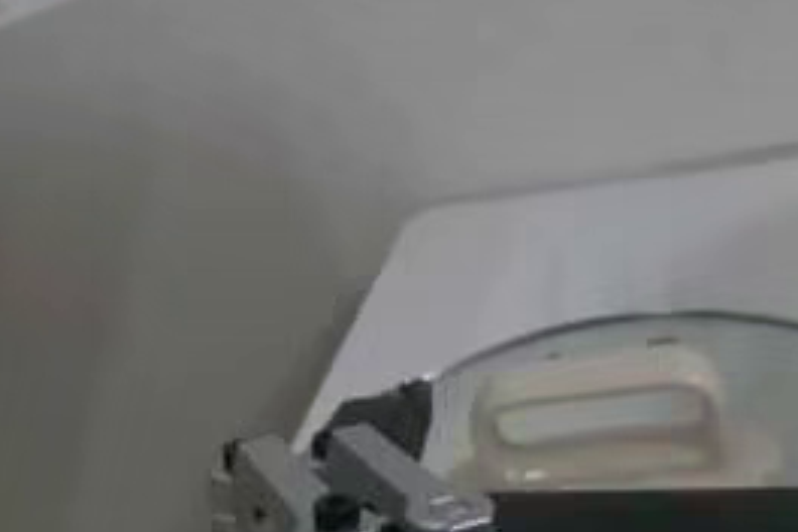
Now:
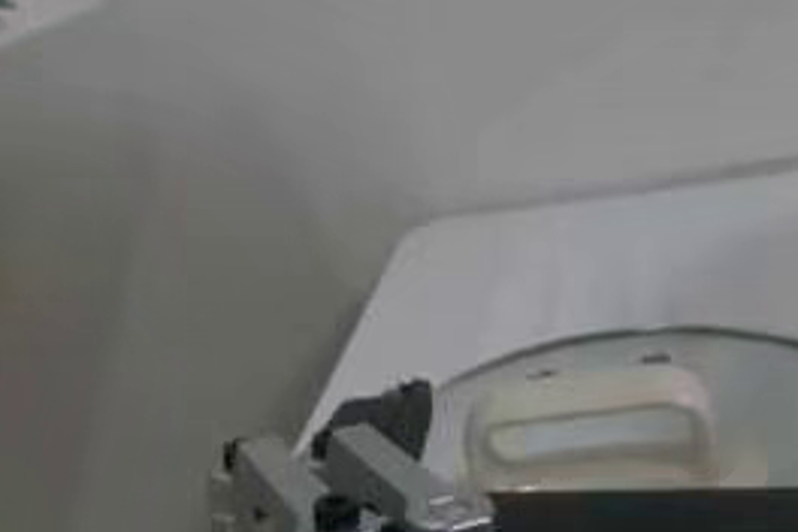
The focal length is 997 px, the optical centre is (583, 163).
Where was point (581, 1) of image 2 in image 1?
out of view
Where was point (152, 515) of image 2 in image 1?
[153, 505]
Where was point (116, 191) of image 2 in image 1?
[116, 179]
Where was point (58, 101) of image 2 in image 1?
[58, 88]
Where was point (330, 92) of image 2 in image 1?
[332, 78]
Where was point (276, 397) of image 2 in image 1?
[275, 390]
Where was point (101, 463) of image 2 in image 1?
[101, 454]
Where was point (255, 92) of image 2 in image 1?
[256, 78]
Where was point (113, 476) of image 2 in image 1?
[114, 466]
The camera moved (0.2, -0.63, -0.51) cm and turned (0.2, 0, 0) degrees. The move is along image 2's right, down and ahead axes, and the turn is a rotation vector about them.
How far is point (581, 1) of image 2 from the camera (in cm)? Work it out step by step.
Match in image 1: out of view, so can't triangulate
Estimated depth ≈ 62.8 cm
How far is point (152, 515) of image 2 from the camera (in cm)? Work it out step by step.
Match in image 1: (153, 505)
Lens distortion: small
Without the rotation = (153, 505) rotated by (-0.2, 0, 0) degrees = (152, 509)
Parallax in y = 509 - 515 = -6 px, too small to triangulate
Estimated depth ≈ 78.4 cm
